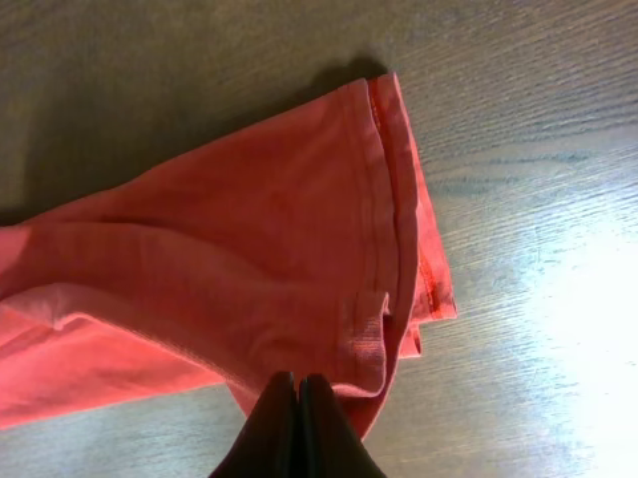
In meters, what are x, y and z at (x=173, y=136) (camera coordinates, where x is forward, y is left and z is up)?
(0.245, 0.084, 0.060)

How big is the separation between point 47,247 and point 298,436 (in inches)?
9.74

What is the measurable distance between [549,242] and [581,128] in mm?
63

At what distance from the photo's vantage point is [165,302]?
0.247 metres

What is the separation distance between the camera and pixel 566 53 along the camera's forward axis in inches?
8.44

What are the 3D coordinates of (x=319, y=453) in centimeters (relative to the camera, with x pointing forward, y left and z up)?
(6.0, 0.0, -3.0)

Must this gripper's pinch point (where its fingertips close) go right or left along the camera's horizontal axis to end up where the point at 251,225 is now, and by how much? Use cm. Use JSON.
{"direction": "left", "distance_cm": 3.2}

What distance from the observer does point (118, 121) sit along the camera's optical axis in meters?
0.244

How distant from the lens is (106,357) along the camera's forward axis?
0.907 feet

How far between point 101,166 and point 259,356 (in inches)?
5.86

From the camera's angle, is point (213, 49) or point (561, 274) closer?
point (213, 49)

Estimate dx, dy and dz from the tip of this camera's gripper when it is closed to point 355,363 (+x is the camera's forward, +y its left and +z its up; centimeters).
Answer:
(13.1, -2.4, -3.0)

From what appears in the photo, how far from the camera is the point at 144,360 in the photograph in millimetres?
277

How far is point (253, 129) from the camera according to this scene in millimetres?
235

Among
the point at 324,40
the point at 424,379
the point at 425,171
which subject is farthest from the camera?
the point at 424,379

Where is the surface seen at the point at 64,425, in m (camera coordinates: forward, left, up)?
(0.338, 0.207, -0.152)

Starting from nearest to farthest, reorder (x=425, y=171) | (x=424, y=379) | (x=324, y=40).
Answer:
(x=324, y=40), (x=425, y=171), (x=424, y=379)

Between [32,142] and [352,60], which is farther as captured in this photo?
[32,142]

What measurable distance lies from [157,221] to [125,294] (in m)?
0.048

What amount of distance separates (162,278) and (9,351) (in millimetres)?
129

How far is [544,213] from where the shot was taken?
0.799ft

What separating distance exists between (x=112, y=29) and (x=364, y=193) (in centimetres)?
16.3

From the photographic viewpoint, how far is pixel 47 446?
349 millimetres

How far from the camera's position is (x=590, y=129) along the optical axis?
226 mm

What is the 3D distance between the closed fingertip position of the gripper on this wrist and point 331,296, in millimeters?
139

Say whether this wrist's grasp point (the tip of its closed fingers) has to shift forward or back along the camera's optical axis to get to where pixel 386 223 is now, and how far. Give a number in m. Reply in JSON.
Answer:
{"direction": "forward", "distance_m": 0.126}

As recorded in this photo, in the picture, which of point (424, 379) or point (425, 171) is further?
point (424, 379)
